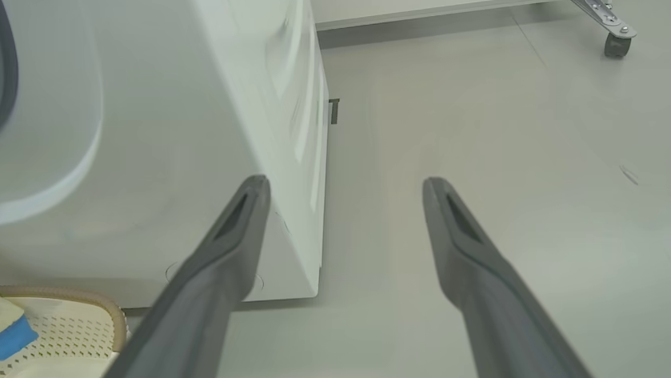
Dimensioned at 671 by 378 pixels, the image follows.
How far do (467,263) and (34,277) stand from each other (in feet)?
1.765

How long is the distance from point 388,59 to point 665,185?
1.898 feet

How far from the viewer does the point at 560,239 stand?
54.3 cm

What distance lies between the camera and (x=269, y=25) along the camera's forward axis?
365 mm

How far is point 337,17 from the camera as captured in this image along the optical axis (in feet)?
2.885

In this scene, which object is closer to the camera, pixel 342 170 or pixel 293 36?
pixel 293 36

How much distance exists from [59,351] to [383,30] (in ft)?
3.071

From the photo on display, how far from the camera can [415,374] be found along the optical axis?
45.5 centimetres

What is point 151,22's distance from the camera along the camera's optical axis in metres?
0.221

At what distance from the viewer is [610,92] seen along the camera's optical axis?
727 millimetres

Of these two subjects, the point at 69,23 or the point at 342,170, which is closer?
the point at 69,23

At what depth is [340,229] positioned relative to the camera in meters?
0.603

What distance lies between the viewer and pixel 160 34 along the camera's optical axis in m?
0.227

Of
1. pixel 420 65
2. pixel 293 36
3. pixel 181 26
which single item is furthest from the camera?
pixel 420 65

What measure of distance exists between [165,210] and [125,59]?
6.17 inches

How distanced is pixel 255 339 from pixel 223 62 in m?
0.372

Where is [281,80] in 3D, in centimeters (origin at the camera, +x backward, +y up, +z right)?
(-40.3, 11.3, -5.7)

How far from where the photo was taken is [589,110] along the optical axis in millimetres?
704

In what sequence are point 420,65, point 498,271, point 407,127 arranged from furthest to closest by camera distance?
1. point 420,65
2. point 407,127
3. point 498,271

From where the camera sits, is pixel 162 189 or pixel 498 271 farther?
pixel 162 189

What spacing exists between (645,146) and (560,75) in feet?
0.742

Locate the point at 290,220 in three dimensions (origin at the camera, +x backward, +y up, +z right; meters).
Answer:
(-0.401, -0.032, -0.046)

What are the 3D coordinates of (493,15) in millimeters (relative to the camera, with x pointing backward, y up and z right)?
(-983, 448, 408)
